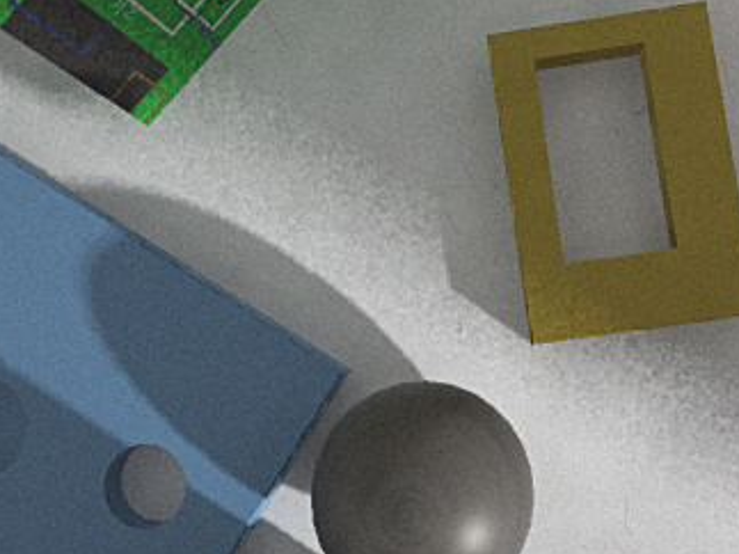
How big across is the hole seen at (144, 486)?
0.02 meters
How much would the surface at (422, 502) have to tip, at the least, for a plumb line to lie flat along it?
81 deg
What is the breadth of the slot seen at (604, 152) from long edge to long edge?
0.02 meters
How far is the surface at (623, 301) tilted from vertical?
90 deg
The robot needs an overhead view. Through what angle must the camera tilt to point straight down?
10 deg
